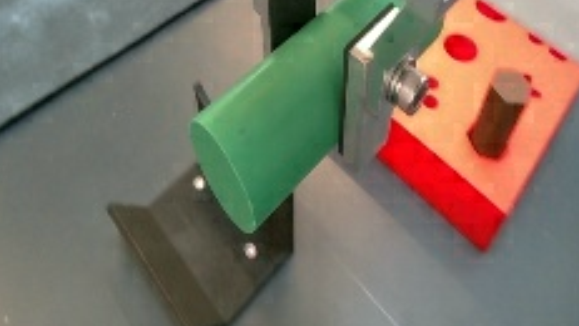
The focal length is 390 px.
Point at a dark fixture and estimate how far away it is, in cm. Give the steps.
Location: (209, 264)
Edge pixels: (182, 176), (254, 293)
Apparent size = √((254 - 182)² + (293 - 176)²) = 137 px
True size ≈ 11.7 cm
Depth = focal length · true size / apparent size = 390 · 11.7 / 137 = 33.3 cm
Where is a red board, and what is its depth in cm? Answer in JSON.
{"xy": [454, 136], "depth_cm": 35.1}
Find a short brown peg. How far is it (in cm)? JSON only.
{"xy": [500, 114], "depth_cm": 31.2}
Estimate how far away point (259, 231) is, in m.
0.351
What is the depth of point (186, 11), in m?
0.504
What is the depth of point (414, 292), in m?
0.337
